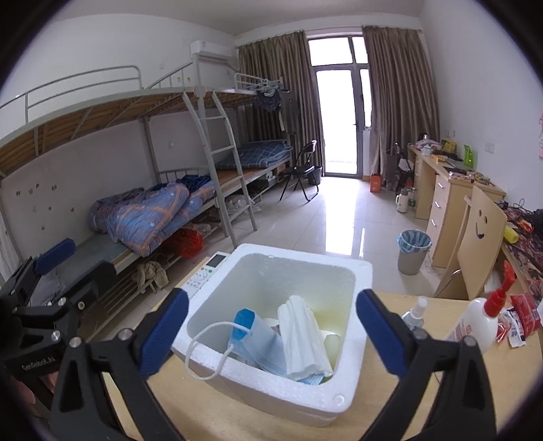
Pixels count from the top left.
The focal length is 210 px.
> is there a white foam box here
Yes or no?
Yes
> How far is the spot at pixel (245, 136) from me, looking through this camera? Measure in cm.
About 365 cm
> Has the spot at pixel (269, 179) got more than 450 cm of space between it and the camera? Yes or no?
No
